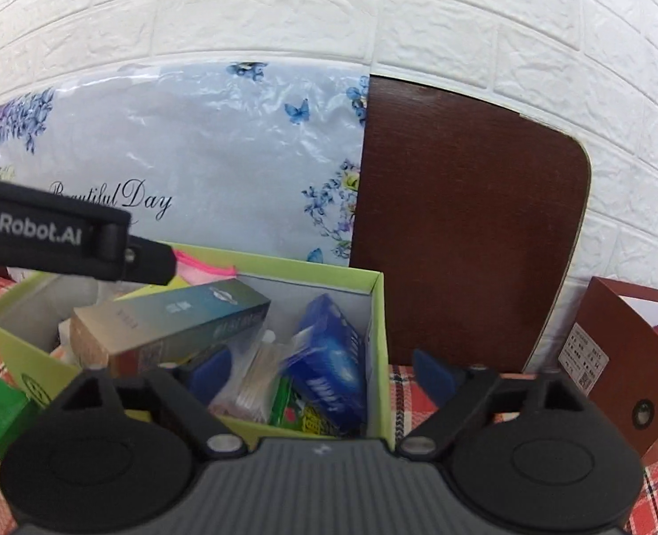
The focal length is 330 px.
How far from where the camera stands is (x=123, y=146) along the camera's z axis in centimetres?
23.5

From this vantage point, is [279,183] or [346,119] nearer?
[346,119]

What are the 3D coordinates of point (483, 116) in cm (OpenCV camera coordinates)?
(11.8, -11.4, 21.3)

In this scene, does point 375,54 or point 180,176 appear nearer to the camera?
point 375,54

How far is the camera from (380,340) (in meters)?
0.182

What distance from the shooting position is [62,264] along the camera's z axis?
2.60 inches

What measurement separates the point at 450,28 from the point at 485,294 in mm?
229

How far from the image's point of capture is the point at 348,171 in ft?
0.779

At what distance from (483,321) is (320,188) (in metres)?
0.186

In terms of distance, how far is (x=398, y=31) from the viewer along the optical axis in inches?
8.21

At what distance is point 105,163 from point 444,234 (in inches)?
11.98

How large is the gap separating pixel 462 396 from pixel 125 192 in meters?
0.297

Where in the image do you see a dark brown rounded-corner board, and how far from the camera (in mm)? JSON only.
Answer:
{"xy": [467, 229], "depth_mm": 246}

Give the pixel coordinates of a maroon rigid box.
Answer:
(616,353)

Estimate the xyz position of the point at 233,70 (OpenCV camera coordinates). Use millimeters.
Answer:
(-72, -150, 212)

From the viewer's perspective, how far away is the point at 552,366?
0.991ft

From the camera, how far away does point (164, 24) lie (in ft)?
0.688

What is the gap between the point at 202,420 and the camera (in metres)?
0.064
